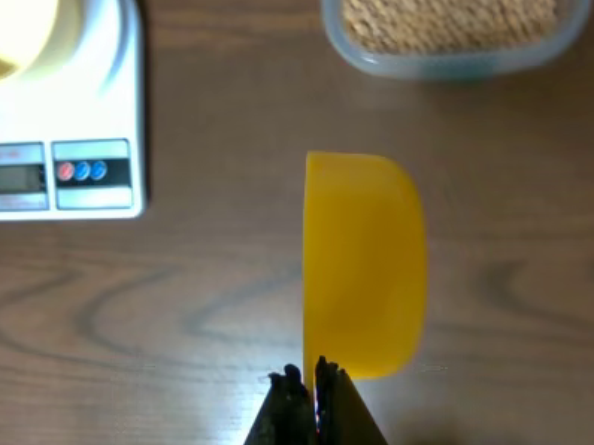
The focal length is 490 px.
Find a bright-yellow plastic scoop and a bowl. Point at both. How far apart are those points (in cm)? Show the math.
Bright-yellow plastic scoop: pixel (366, 253), depth ≈ 10.8 cm
Bowl: pixel (478, 64), depth ≈ 29.7 cm
Gap across the image ≈ 14.6 cm
Depth gap = 29.7 − 10.8 = 18.9 cm
Straight-line distance = √(gap across the image² + depth gap²) = √(14.6² + 18.9²) = 23.9 cm
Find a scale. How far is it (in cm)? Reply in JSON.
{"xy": [54, 142], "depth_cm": 38.6}
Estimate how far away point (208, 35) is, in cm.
39.2
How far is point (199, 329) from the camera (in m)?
0.393
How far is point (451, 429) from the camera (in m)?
0.366
